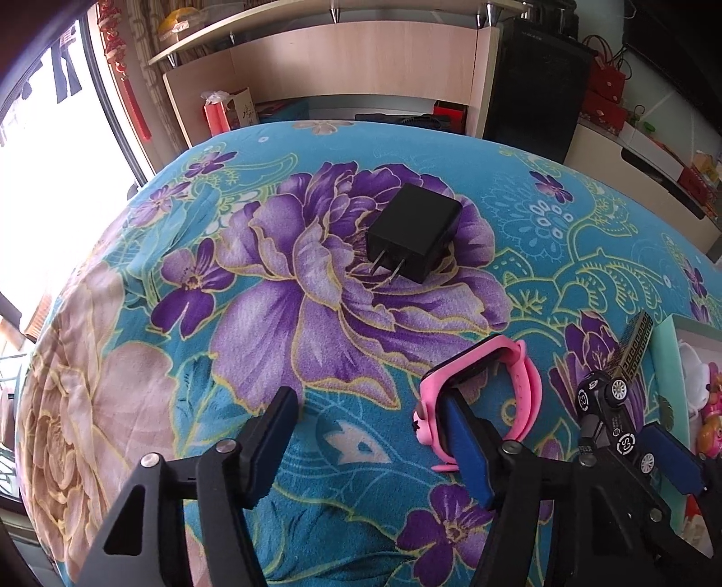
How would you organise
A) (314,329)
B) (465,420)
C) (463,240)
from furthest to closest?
(463,240), (314,329), (465,420)

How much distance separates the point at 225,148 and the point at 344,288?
0.276 metres

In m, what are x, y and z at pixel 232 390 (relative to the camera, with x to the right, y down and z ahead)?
(-0.067, 0.036, 0.123)

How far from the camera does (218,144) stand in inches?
10.90

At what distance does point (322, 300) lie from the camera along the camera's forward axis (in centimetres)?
14.7

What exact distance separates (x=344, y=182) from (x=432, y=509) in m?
0.222

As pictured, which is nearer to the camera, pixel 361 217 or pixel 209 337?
pixel 209 337

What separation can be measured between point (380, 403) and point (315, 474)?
4.3 centimetres

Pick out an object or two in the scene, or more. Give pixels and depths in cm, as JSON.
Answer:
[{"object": "black plug adapter", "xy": [415, 230], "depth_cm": 14.1}, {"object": "pink smartwatch", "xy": [479, 393], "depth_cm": 12.0}]

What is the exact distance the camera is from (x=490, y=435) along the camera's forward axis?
8.2cm

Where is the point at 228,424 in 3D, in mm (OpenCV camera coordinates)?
(-66, 50, 114)

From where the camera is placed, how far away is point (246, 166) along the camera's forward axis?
0.759 ft

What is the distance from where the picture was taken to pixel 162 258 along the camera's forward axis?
0.164 metres

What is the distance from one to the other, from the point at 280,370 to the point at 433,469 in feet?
0.277

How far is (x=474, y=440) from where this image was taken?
0.259 ft

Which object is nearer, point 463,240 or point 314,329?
point 314,329

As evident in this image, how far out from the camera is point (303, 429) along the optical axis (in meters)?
0.114

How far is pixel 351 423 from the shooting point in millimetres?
115
